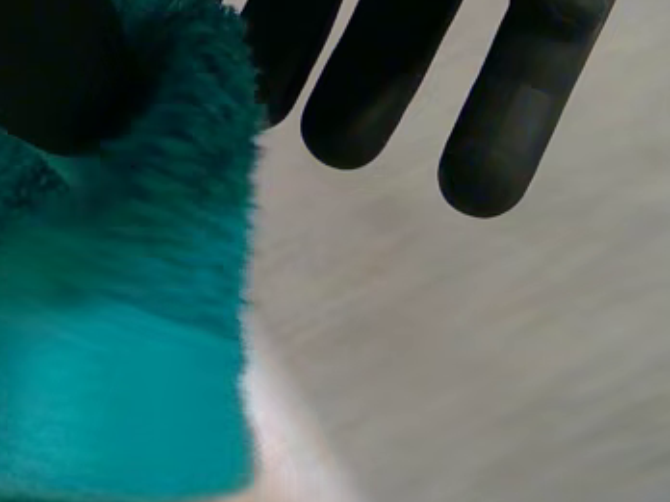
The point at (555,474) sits 61.7 cm from the camera.
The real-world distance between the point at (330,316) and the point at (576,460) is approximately 21.4 cm.
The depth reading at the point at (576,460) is 61.1 cm.
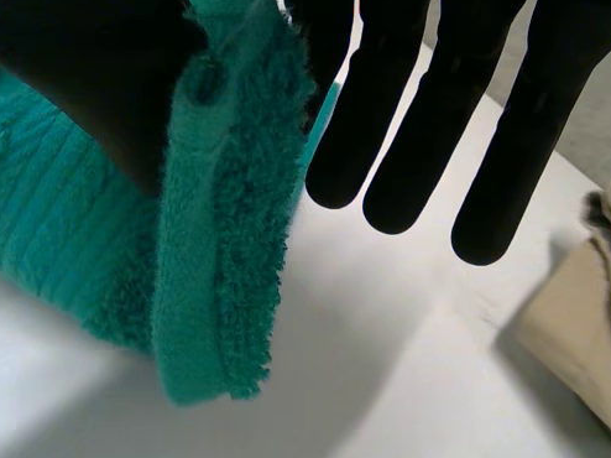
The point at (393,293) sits 25.3 cm from the camera.
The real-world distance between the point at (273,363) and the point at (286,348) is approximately 0.9 cm.
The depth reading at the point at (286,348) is 20.6 cm.
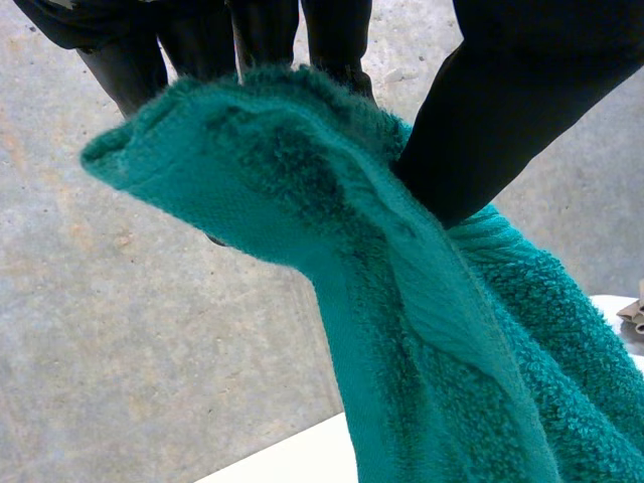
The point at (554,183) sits 88.4 cm from the camera.
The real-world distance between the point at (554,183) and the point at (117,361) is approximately 94.2 cm.
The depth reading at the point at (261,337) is 67.1 cm.
